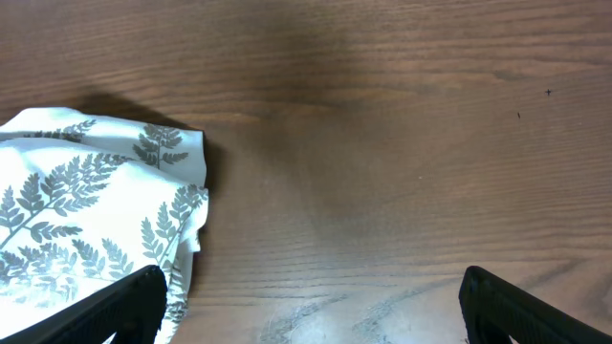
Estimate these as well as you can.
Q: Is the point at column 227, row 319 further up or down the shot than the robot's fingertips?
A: down
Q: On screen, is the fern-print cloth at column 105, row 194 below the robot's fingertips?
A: no
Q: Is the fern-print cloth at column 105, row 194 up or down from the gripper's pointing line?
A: down
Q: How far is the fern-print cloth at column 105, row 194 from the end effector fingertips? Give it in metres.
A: approximately 0.182 meters
